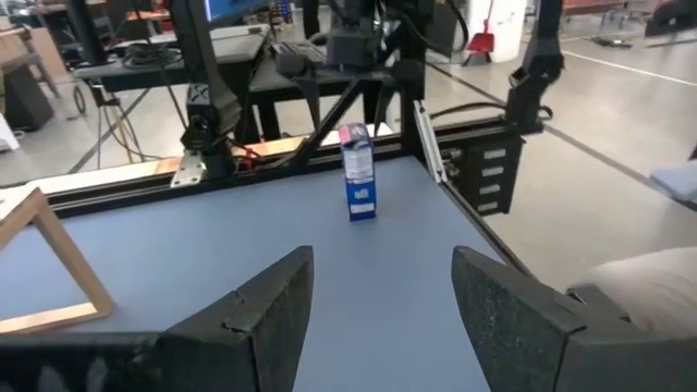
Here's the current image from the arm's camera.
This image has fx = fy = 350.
- camera to the blue box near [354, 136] distance pls
No need to be exact.
- ~47 centimetres
